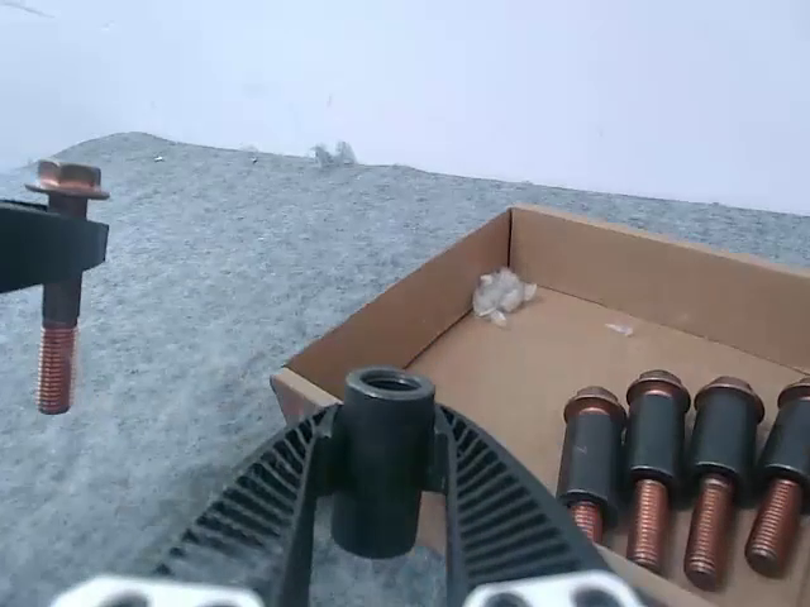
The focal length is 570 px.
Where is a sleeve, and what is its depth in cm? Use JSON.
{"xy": [384, 468], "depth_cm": 12.0}
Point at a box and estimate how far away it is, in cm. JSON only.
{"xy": [506, 368], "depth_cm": 26.5}
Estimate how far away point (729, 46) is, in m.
0.324
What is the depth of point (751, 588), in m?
0.173
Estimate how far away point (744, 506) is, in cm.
19.3
